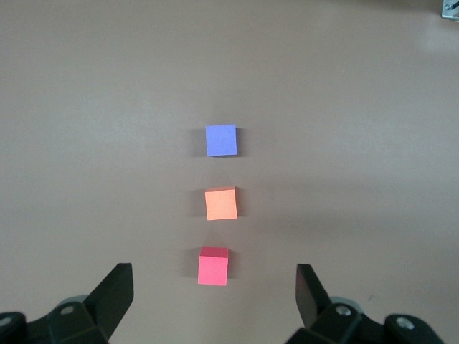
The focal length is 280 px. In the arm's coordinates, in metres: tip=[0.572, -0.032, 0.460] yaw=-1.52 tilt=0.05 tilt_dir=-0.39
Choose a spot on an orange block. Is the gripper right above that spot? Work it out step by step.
Orange block: pixel (220, 198)
Going straight down, the gripper lands at: (223, 196)
Gap right in the picture ≈ -0.006 m
Gap up in the picture ≈ -0.005 m
Picture right, in the arm's axes = (cos(yaw), sin(yaw)) = (cos(-1.52), sin(-1.52)) = (0.051, -0.999)
Picture up, in the arm's axes = (-sin(yaw), cos(yaw)) = (0.999, 0.051)
Move = gap right · picture right + gap up · picture up = -0.006 · (0.051, -0.999) + (-0.005) · (0.999, 0.051) = (-0.005, 0.006) m
New position = tip + move = (0.572, -0.032) + (-0.005, 0.006) = (0.567, -0.026) m
Length of the move = √((-0.005)² + 0.006²) = 0.008 m
Lined up (within 0.02 m)? 0.008 < 0.02, so yes
